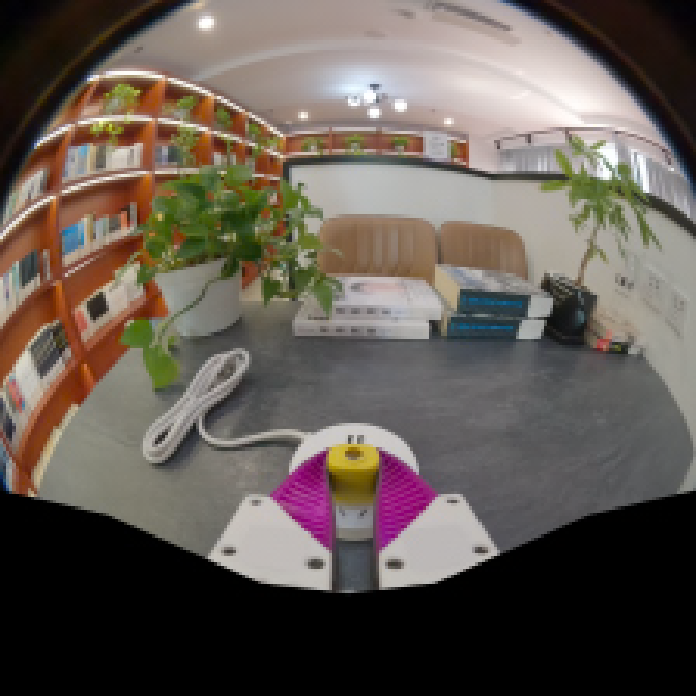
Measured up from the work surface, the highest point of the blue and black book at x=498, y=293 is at 87 mm.
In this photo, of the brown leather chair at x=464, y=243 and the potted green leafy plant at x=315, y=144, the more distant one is the potted green leafy plant.
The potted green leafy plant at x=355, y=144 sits 3608 mm from the camera.
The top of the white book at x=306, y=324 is 25 mm above the work surface.
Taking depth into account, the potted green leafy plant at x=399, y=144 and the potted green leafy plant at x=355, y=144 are 735 mm apart.
